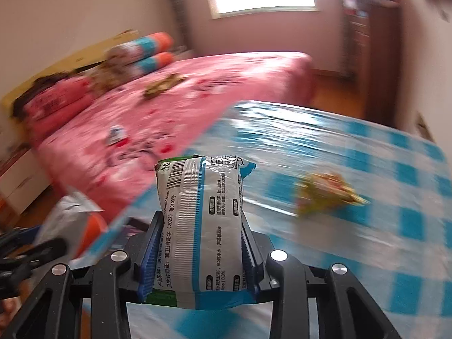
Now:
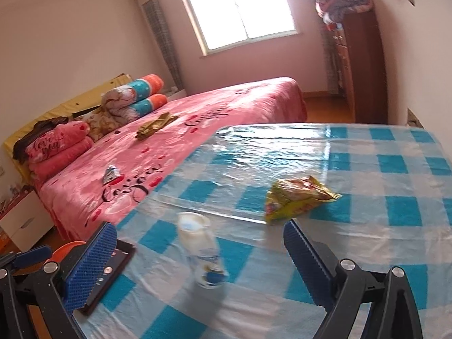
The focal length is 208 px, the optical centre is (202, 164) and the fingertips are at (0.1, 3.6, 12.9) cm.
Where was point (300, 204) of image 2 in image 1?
[329, 202]
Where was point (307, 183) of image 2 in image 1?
[335, 182]
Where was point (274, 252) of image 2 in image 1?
[303, 247]
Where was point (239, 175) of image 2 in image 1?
[265, 159]
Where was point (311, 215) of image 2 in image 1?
[335, 214]
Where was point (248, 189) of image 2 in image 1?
[276, 175]
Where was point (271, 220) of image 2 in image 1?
[302, 214]
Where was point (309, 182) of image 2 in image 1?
[337, 181]
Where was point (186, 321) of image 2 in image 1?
[218, 311]
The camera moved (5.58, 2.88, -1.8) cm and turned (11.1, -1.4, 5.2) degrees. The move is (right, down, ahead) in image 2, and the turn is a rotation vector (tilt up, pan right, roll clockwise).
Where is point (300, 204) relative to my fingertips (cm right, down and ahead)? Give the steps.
In image 1: (329, 202)
Lens distortion: too large to triangulate
Depth by eye ≈ 23.9 cm
Right of the camera ≈ 12.5 cm
Down from the camera ≈ 5.0 cm
Offset = (right, down, depth) - fingertips = (12.5, 5.0, 23.9) - (0.1, 3.6, 12.9) = (12.4, 1.4, 11.0) cm
Would closing now pinch that exact spot? no
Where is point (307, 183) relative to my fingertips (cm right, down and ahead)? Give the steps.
In image 1: (335, 182)
Lens distortion: too large to triangulate
Depth by eye ≈ 26.6 cm
Right of the camera ≈ 14.8 cm
Down from the camera ≈ 2.7 cm
Offset = (right, down, depth) - fingertips = (14.8, 2.7, 26.6) - (0.1, 3.6, 12.9) = (14.7, -0.9, 13.7) cm
Would closing now pinch that exact spot? no
